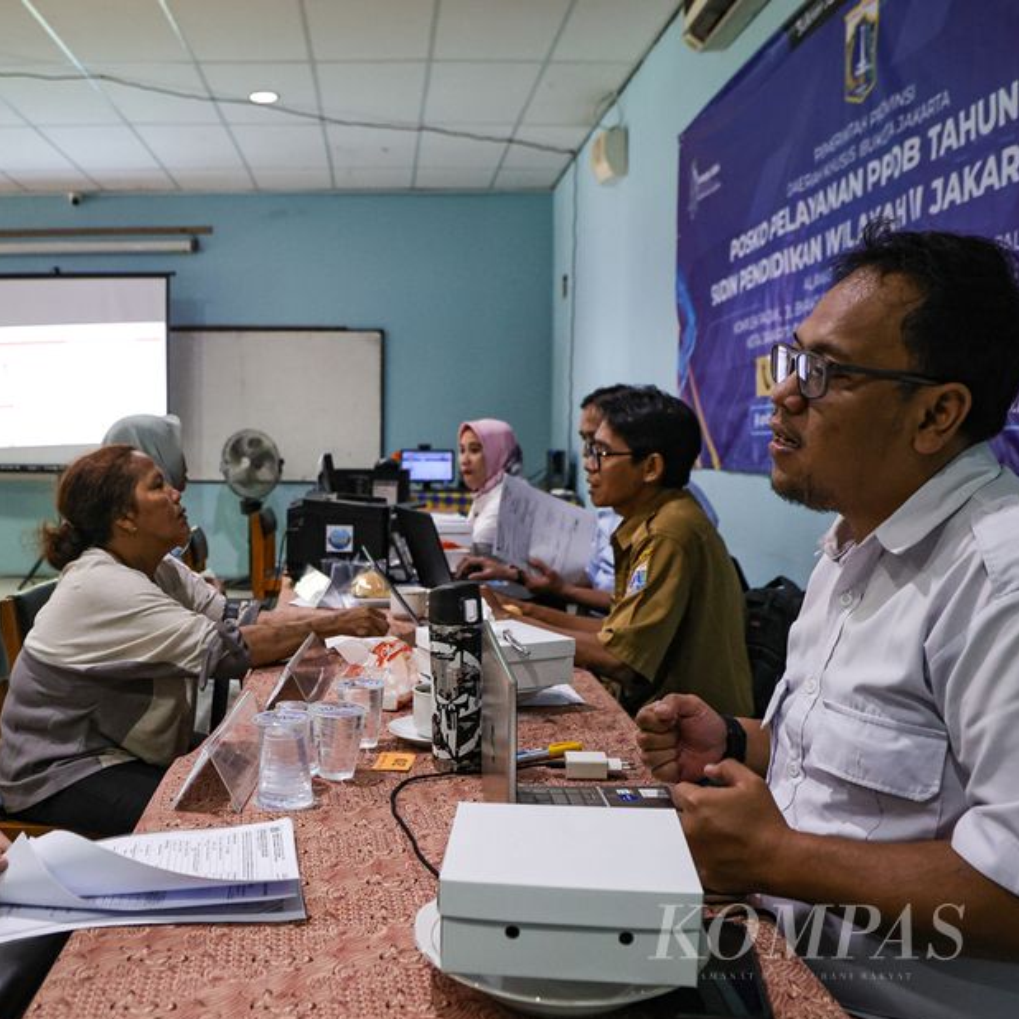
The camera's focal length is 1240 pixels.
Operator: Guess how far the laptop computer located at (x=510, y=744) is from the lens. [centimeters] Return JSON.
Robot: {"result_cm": 113.7}
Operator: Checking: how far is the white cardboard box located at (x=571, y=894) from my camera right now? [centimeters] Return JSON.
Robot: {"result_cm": 83.9}
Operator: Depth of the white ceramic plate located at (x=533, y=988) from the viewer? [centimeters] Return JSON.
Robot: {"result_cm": 87.2}
